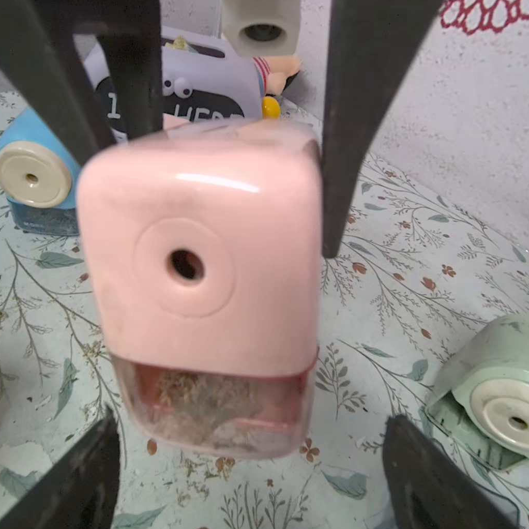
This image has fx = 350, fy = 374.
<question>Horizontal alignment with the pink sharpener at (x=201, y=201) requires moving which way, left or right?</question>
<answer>Left.</answer>
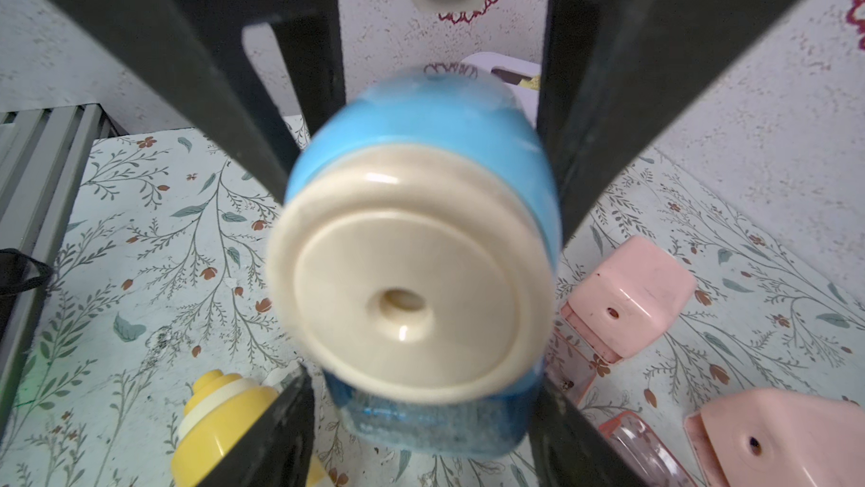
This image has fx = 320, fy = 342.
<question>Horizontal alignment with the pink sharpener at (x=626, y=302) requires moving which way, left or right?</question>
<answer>Right.</answer>
